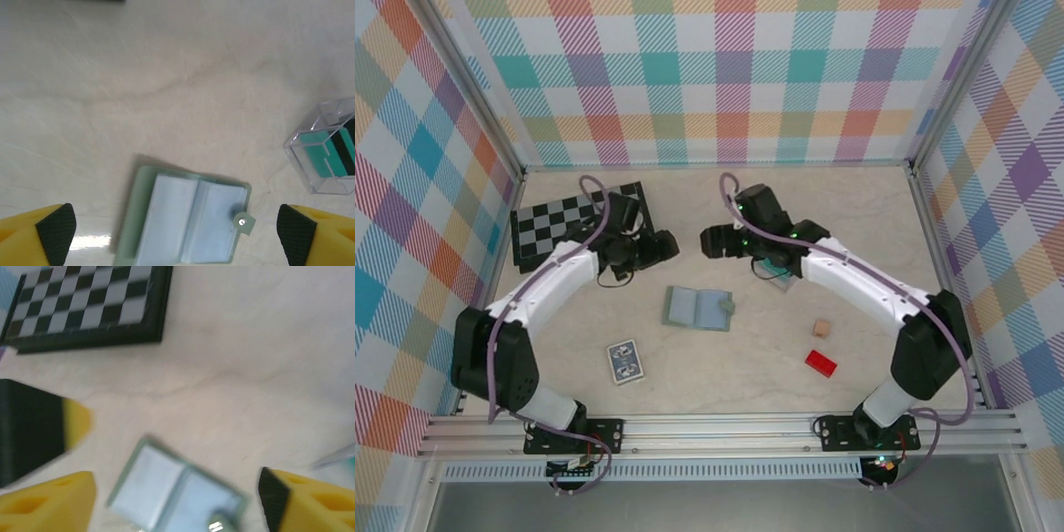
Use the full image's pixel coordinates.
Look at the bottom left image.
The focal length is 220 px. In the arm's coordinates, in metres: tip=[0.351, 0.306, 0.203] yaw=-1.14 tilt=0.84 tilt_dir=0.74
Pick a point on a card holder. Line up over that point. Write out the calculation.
Card holder: pixel (177, 493)
Going straight down, the gripper lands at: (229, 476)
Gap right in the picture ≈ -0.064 m
Gap up in the picture ≈ -0.020 m
Picture right, in the arm's axes = (cos(yaw), sin(yaw)) = (cos(-1.14), sin(-1.14)) = (0.418, -0.909)
Picture up, in the arm's axes = (-sin(yaw), cos(yaw)) = (0.909, 0.418)
Move = gap right × picture right + gap up × picture up = -0.064 × (0.418, -0.909) + (-0.020) × (0.909, 0.418) = (-0.045, 0.050) m
New position = tip + move = (0.351, 0.306) + (-0.045, 0.050) = (0.306, 0.356) m
Distance to move = √((-0.045)² + 0.050²) = 0.067 m
Already lined up (within 0.02 m)? 0.067 ≥ 0.02, so no
